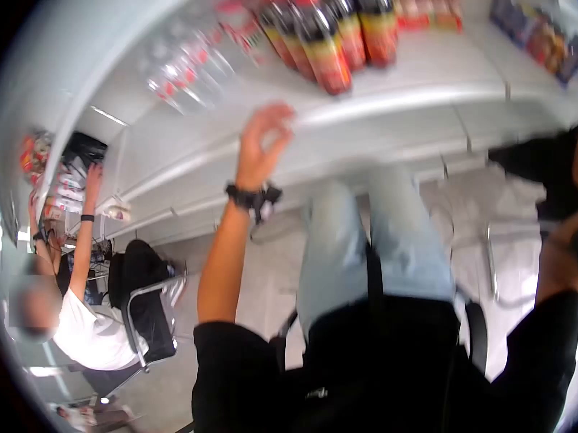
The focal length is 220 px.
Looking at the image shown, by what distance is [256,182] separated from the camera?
34.1 cm

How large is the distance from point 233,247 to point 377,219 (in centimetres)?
35.8

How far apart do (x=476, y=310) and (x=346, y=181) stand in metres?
0.470

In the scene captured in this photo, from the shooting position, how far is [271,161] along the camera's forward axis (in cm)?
32.3

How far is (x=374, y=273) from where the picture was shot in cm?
43.5

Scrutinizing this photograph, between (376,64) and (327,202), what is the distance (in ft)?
1.201

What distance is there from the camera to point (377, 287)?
41.1 cm

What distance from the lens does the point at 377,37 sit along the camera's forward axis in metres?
0.258

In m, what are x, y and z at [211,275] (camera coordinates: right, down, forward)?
(-0.133, 0.100, 0.353)

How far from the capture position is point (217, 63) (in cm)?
42.9

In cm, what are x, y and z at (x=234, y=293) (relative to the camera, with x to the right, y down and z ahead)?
(-10.3, 14.2, 38.5)

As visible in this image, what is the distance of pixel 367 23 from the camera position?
0.237 meters

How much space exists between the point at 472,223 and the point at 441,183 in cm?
29.2

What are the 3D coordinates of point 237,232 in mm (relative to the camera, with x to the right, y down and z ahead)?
(-84, 26, 356)

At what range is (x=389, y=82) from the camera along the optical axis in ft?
1.113

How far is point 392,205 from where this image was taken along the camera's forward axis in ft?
1.597

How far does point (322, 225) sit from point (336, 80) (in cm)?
35.6
